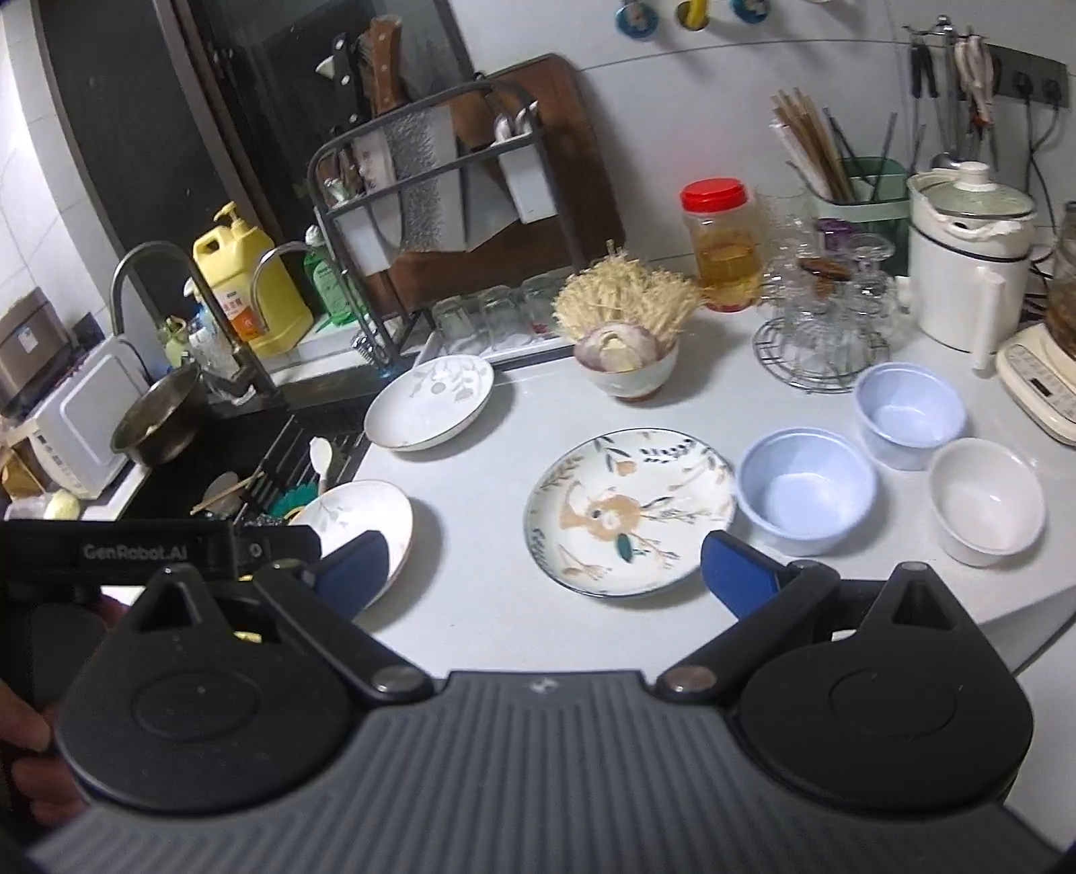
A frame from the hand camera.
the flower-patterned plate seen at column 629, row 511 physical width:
18 cm
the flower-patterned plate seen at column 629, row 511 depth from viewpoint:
43 cm
